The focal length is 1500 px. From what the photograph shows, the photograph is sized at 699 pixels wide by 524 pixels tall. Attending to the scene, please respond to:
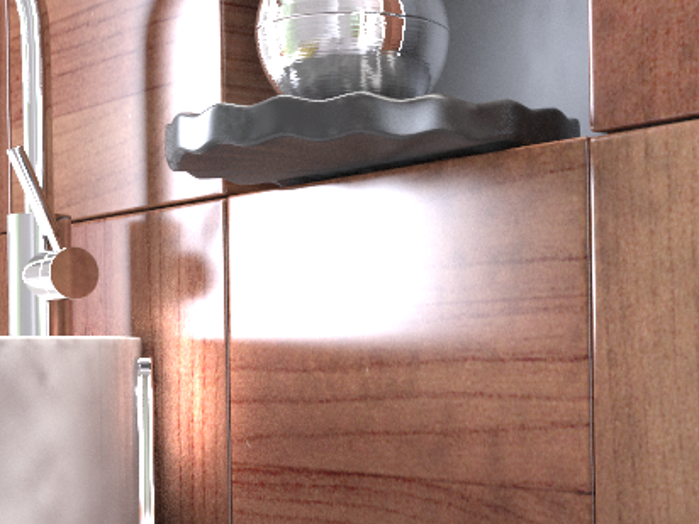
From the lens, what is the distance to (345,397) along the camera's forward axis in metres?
0.83

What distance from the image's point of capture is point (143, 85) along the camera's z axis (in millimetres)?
1028

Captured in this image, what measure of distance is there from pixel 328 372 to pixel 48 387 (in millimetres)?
151

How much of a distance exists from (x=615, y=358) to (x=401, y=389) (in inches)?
6.2

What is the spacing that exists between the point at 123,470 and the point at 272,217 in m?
0.17

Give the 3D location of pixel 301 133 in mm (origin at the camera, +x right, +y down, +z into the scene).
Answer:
(-22, -60, 715)

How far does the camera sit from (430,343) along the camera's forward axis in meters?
0.77

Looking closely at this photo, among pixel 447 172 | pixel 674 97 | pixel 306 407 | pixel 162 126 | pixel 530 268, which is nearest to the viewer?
pixel 674 97

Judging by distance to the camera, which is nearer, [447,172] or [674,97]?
[674,97]

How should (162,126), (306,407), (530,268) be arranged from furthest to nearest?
(162,126) > (306,407) > (530,268)

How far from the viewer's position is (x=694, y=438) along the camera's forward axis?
2.05 ft

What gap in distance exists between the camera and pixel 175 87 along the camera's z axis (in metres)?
0.99

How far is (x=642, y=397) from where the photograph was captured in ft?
2.13

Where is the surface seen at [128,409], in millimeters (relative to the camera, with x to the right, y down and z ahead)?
(-131, 89, 912)

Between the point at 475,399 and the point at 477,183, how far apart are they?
107 mm

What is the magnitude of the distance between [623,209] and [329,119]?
15 centimetres

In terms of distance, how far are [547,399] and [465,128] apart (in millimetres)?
134

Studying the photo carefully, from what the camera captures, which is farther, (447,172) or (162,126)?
(162,126)

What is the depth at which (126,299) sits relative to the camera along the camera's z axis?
104cm

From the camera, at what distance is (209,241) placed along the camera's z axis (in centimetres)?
95

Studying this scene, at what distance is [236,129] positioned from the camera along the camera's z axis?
0.73 m

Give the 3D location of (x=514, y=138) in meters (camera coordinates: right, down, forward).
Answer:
(0.08, -0.06, 0.73)

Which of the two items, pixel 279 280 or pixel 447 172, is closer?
pixel 447 172
